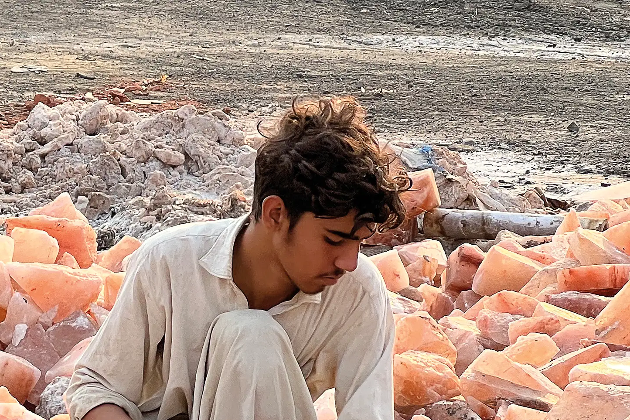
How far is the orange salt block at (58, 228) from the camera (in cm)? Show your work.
Edge pixels: (7, 219), (94, 258)
Real span ≈ 21.6 cm
Span in the image = sqrt((94 - 7)^2 + (258 - 219)^2) = 95 px
Focal length ≈ 2250 px
Distance = focal length * real span / span in the image = 2250 * 21.6 / 95 = 511.6 cm
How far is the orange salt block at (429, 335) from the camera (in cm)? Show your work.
Edge pixels: (393, 350), (456, 350)
Real span ≈ 12.5 cm
Span in the image = 456 - 393 = 63 px
Distance = focal length * real span / span in the image = 2250 * 12.5 / 63 = 446.4 cm
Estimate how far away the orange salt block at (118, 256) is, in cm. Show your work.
Edge pixels: (130, 235), (104, 268)
Real span ≈ 9.4 cm
Span in the image = sqrt((130 - 104)^2 + (268 - 235)^2) = 42 px
Distance = focal length * real span / span in the image = 2250 * 9.4 / 42 = 503.6 cm
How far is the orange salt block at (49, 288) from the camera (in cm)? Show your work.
Edge pixels: (6, 268), (103, 288)
Real span ≈ 20.3 cm
Span in the image = sqrt((103 - 6)^2 + (288 - 268)^2) = 99 px
Distance = focal length * real span / span in the image = 2250 * 20.3 / 99 = 461.4 cm
